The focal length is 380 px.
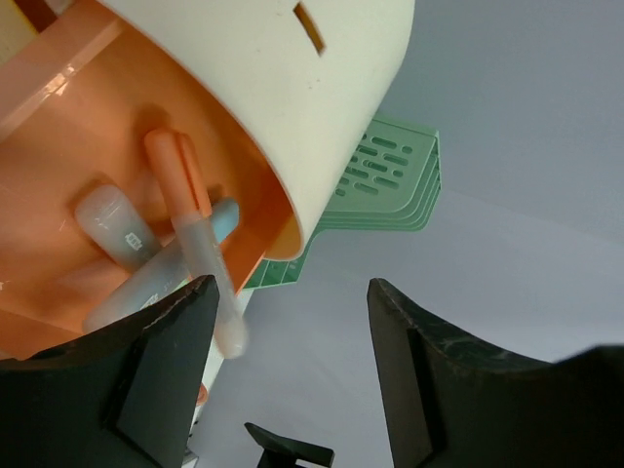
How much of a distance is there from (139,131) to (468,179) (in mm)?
683

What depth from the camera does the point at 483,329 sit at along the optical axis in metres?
0.73

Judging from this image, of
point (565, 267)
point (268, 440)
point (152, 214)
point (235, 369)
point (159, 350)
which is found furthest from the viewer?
point (235, 369)

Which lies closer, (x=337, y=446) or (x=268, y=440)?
(x=268, y=440)

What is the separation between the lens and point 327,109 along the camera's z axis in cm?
18.6

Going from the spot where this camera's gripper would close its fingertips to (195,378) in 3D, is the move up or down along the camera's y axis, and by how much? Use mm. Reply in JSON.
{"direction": "down", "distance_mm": 28}

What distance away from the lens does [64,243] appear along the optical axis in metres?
0.17

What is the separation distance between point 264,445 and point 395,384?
0.48 m

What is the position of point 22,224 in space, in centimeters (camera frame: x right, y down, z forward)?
(-11.1, -0.5, 14.9)

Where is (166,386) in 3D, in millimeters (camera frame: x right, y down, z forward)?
(-35, 38, 98)

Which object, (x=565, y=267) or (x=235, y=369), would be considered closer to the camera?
(x=565, y=267)

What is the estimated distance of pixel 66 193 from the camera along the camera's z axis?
0.16 m

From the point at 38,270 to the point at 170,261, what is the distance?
54 millimetres

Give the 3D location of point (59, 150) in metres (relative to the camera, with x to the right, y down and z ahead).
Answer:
(-0.095, -0.034, 0.147)

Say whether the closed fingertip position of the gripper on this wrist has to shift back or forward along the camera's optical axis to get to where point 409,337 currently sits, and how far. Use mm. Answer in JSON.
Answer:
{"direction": "back", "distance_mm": 62}

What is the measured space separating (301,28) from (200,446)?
0.90 m

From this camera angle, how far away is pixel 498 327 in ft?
2.38

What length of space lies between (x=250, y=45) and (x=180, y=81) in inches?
2.17

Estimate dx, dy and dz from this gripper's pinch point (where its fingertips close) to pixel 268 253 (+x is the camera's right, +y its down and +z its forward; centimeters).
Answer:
(-2.1, -0.5, 13.5)

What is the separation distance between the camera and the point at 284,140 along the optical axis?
163 mm

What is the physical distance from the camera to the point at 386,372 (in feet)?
0.37

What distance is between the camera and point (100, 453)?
72mm

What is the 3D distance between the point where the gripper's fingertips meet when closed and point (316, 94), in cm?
8.7

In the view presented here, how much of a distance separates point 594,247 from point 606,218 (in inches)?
2.89

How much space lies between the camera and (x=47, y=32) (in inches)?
4.83

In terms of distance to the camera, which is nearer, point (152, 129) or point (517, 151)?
point (152, 129)

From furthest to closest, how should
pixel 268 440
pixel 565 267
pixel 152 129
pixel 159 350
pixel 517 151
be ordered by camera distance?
pixel 565 267 → pixel 517 151 → pixel 268 440 → pixel 152 129 → pixel 159 350
